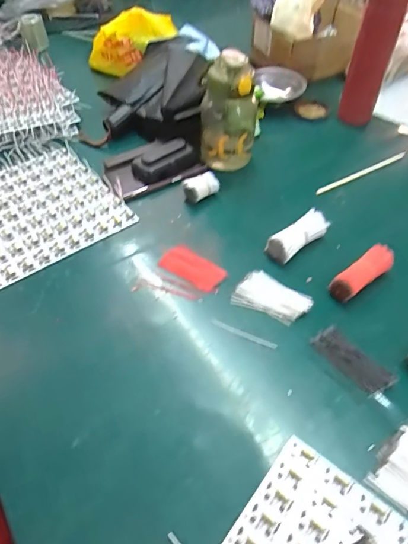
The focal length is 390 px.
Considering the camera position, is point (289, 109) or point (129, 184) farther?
point (289, 109)

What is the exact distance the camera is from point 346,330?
18.14 inches

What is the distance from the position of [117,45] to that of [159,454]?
792 millimetres

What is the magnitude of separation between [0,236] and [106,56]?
50.6cm

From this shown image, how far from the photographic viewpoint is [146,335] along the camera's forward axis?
45.0 cm

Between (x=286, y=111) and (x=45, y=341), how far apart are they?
609 millimetres

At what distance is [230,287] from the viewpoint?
1.645ft

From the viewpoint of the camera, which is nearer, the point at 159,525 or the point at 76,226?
the point at 159,525

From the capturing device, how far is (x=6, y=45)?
85.1 centimetres

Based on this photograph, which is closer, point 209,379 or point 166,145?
point 209,379

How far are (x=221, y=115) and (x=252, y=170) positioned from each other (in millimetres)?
106

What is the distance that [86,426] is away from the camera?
1.293 feet

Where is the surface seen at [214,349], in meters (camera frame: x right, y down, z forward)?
(0.012, 0.088, 0.445)

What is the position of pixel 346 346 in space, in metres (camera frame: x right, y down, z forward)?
(0.162, 0.085, 0.445)

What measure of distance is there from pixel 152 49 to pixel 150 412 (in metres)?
0.70

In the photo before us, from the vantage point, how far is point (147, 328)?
1.497 ft

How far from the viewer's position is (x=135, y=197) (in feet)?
2.01

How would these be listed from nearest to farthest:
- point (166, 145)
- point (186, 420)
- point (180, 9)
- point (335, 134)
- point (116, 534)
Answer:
point (116, 534)
point (186, 420)
point (166, 145)
point (335, 134)
point (180, 9)

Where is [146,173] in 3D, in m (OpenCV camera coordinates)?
(-0.092, -0.156, 0.622)

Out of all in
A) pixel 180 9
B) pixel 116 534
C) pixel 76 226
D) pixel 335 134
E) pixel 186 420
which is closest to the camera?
pixel 116 534

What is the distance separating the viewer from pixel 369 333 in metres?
0.46

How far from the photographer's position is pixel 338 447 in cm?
38.0

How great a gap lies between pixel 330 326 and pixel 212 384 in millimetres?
159
